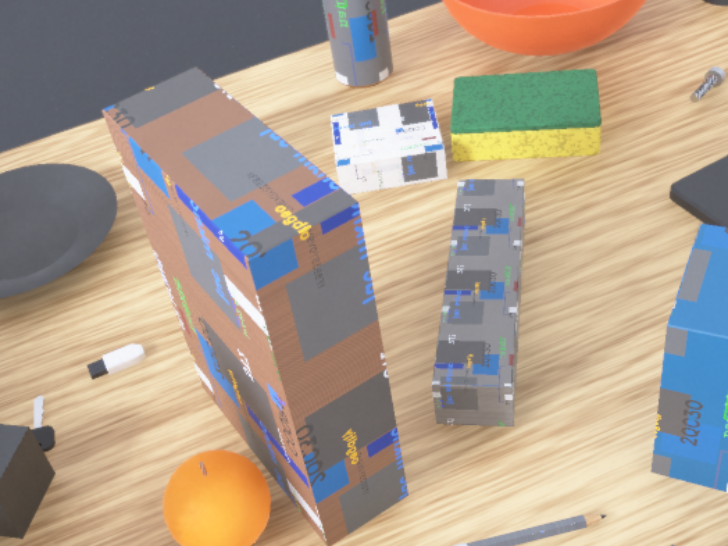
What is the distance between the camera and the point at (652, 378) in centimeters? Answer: 64.0 centimetres.
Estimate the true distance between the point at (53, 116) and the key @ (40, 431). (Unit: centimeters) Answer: 213.2 centimetres.
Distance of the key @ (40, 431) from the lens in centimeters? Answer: 66.8 centimetres.
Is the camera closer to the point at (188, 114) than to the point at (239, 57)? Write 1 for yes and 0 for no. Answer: 1
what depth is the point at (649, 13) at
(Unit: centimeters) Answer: 95.1 centimetres.
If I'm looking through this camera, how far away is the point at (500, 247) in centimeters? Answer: 68.9 centimetres.
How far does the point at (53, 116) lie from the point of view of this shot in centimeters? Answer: 265.0 centimetres.
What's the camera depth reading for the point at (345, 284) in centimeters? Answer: 47.1 centimetres.
